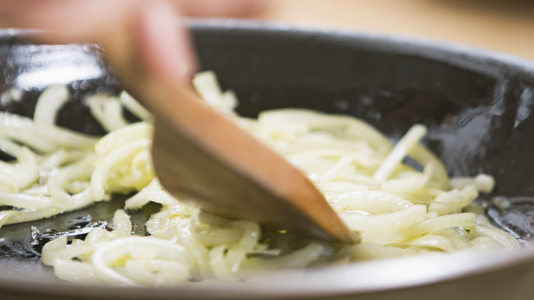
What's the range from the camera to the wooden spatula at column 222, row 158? About 31.3 cm from the camera.
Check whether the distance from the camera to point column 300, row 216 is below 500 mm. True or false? True
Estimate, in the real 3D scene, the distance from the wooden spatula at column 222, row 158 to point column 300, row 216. My estimate is 4.9 cm.
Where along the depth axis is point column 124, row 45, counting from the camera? I'd estimate 27.9 cm.
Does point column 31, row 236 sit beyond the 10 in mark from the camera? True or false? True
